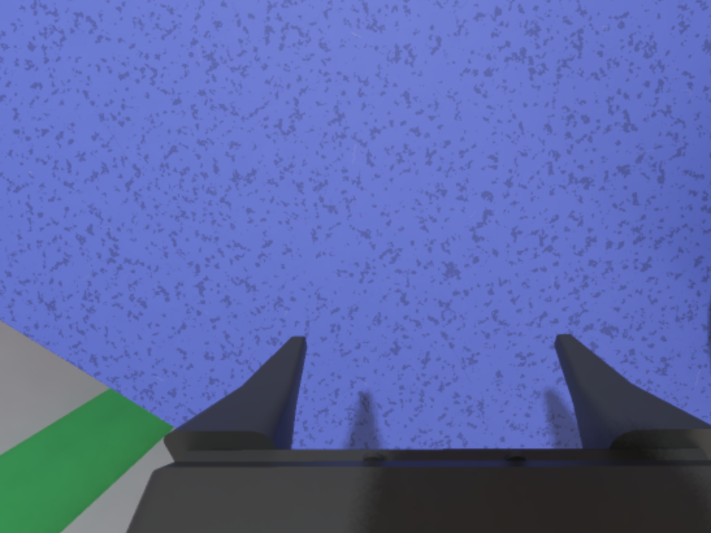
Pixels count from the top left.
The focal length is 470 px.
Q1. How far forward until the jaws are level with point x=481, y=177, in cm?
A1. That'd be 9.8 centimeters.

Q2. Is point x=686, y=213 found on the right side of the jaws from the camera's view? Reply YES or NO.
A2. YES

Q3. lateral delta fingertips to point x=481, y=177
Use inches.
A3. 1.2 inches right, approximately.

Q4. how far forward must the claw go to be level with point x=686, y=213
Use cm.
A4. Close to 8.5 centimeters.

